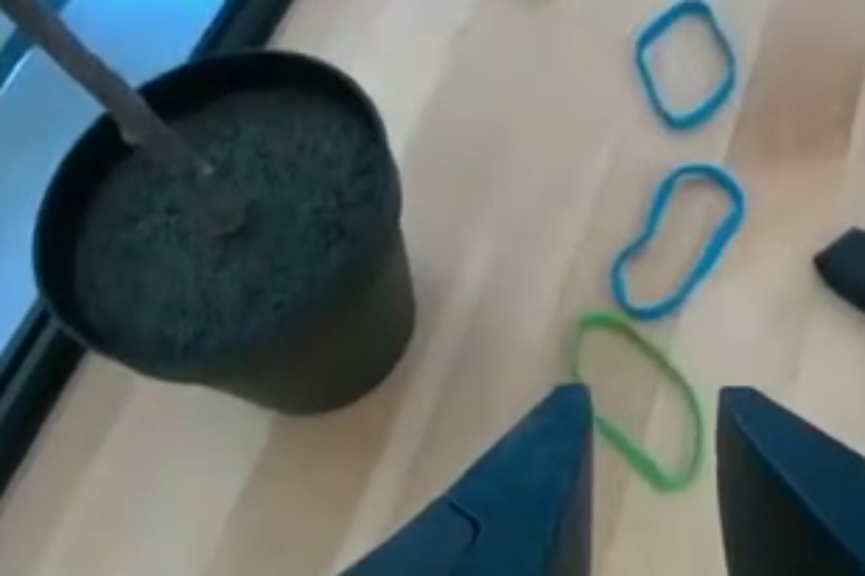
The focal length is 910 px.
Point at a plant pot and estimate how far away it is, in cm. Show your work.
Location: (225, 264)
Endpoints: (37, 232), (401, 232)
Size in the image = 401 - 37 = 364 px
True size ~ 12.3 cm
Distance = focal length * true size / size in the image = 910 * 12.3 / 364 = 30.8 cm
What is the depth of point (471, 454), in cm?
33.9
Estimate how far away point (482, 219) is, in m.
0.389
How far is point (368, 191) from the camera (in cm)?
30.0
